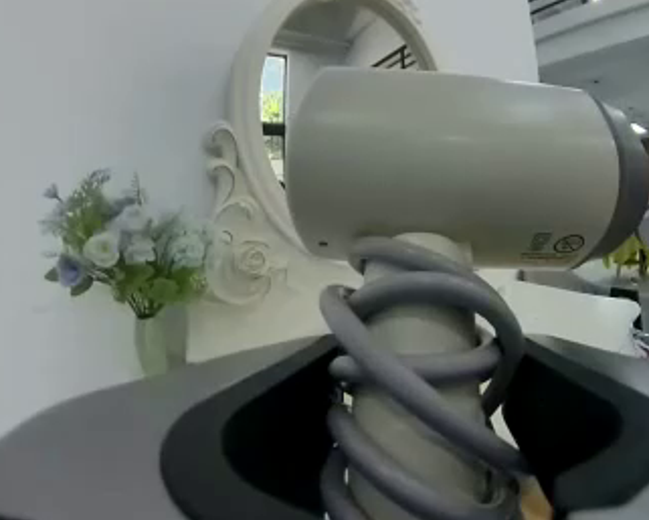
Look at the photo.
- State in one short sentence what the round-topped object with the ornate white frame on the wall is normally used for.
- It is a mirror, used for looking at one's reflection.
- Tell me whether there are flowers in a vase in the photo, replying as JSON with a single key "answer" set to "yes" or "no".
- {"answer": "yes"}
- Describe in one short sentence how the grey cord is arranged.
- The cord is wrapped around the handle in several loops.
- How far is the hair dryer at x=455, y=168 from me, looking through this camera (cm)? Tell me briefly.
- Approximately 7.0cm.
